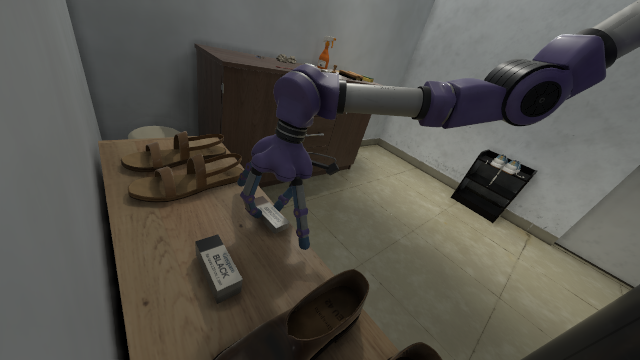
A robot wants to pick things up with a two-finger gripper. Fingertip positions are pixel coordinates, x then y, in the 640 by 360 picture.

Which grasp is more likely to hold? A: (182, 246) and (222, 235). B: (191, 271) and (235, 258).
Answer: B

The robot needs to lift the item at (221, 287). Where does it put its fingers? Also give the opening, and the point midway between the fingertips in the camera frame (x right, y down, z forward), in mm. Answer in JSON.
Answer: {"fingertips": [[193, 283], [238, 260]], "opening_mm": 80, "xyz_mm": [-179, 159, 402]}

